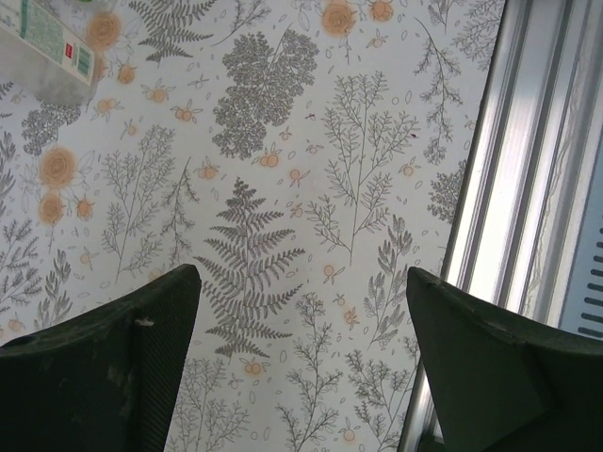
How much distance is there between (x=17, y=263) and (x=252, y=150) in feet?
0.874

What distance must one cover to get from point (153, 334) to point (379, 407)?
0.251 meters

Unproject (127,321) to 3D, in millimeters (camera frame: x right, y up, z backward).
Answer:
(-43, -24, -93)

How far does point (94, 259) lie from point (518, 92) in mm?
407

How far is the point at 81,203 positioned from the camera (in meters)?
0.361

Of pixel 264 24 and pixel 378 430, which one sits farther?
pixel 264 24

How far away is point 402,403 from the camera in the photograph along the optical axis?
29.7 centimetres

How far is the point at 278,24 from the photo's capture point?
0.341 meters

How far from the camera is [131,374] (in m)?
0.095

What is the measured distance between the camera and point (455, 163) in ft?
1.000

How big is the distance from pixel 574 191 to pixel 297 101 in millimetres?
239

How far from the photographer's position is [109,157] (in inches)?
14.17

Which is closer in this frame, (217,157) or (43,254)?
(217,157)

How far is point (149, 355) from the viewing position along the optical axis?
10.4 cm

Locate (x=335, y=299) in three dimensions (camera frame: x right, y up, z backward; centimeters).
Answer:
(3.2, -6.2, -31.2)

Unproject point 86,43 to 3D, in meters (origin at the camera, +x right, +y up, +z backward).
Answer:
(-0.217, 0.188, -0.375)

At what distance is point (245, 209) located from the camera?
332mm

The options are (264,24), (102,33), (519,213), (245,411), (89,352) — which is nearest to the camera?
(89,352)

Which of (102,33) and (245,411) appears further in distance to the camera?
(102,33)

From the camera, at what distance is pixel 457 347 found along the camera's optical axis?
4.12 inches

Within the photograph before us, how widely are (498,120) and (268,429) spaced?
324 mm

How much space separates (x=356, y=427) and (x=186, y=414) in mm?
150

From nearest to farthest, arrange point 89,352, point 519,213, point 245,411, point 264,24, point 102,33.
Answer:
point 89,352, point 519,213, point 245,411, point 264,24, point 102,33
